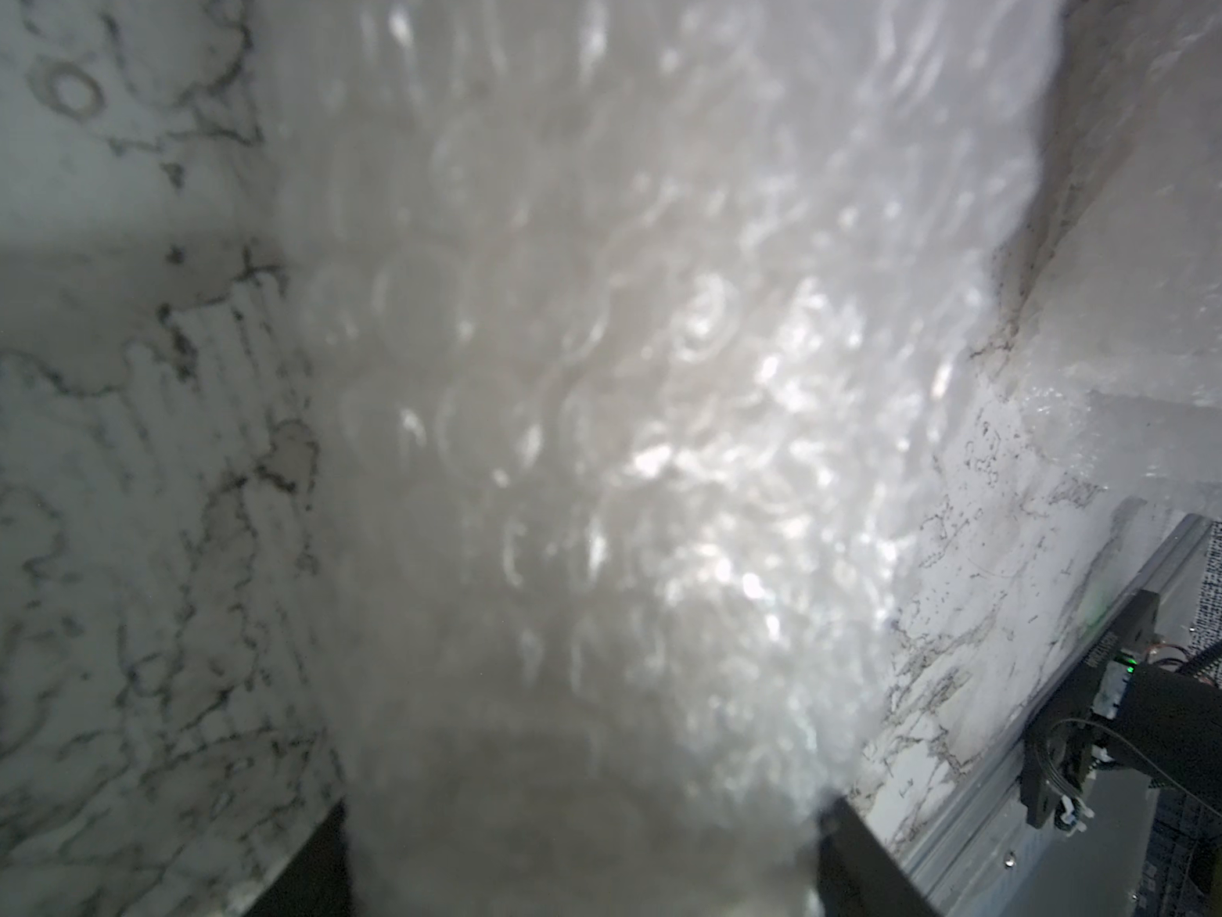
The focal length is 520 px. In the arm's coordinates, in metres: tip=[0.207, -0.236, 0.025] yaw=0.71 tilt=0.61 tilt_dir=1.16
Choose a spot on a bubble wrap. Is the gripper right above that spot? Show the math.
Bubble wrap: at (1166, 321)
Where the gripper would land: (529, 700)
Offset right in the picture ≈ 0.205 m
Offset up in the picture ≈ 0.071 m
Picture right, in the arm's axes = (cos(yaw), sin(yaw)) = (cos(0.71), sin(0.71)) = (0.758, 0.652)
Picture up, in the arm's axes = (-sin(yaw), cos(yaw)) = (-0.652, 0.758)
Move = offset right · picture right + offset up · picture up = 0.205 · (0.758, 0.652) + 0.071 · (-0.652, 0.758) = (0.109, 0.187) m
Goal = tip + move = (0.207, -0.236) + (0.109, 0.187) = (0.316, -0.049) m
Distance to move = √(0.109² + 0.187²) = 0.216 m
Lined up (within 0.02 m)? 0.216 ≥ 0.02, so no
